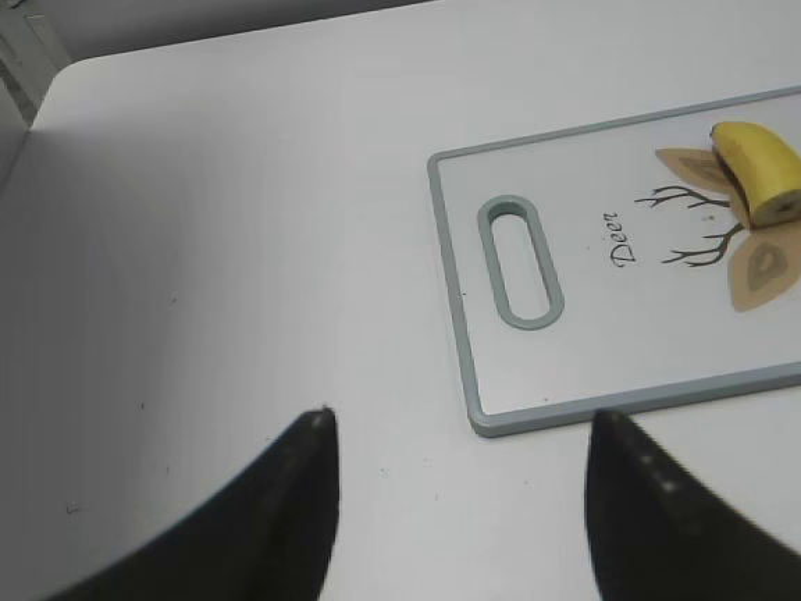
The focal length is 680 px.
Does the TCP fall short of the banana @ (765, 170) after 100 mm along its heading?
yep
